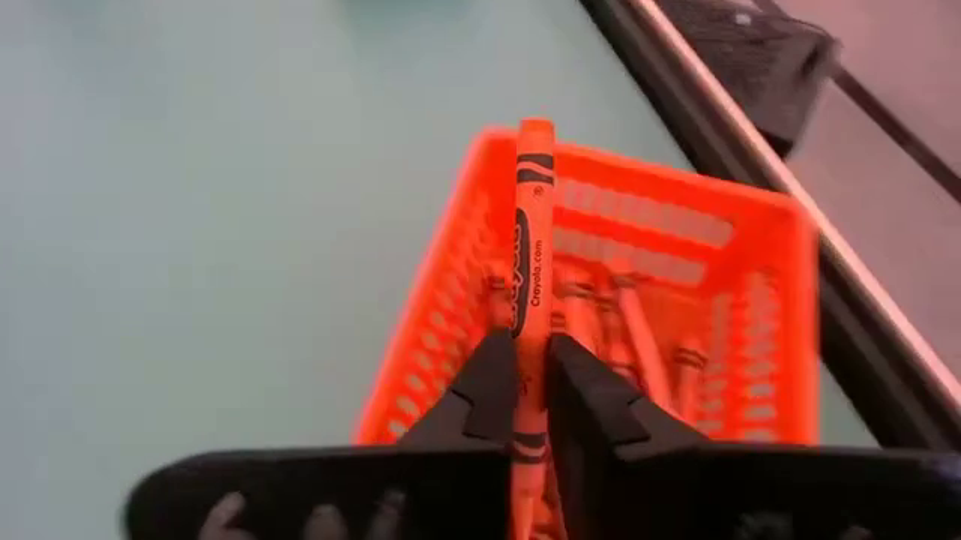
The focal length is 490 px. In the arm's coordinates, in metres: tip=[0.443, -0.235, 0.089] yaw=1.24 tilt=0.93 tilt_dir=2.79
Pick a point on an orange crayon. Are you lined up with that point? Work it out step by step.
Orange crayon: at (532, 225)
Going straight down, the gripper lands at: (534, 355)
Offset right in the picture: about -0.002 m
Offset up in the picture: about 0.018 m
Picture right, in the arm's axes = (cos(yaw), sin(yaw)) = (cos(1.24), sin(1.24)) = (0.325, 0.946)
Picture up, in the arm's axes = (-sin(yaw), cos(yaw)) = (-0.946, 0.325)
Move = offset right * picture right + offset up * picture up = -0.002 * (0.325, 0.946) + 0.018 * (-0.946, 0.325) = (-0.018, 0.004) m
New position = tip + move = (0.443, -0.235) + (-0.018, 0.004) = (0.425, -0.231) m
Length of the move = sqrt((-0.018)^2 + 0.004^2) = 0.018 m
Lined up (within 0.02 m)? 0.018 < 0.02, so yes
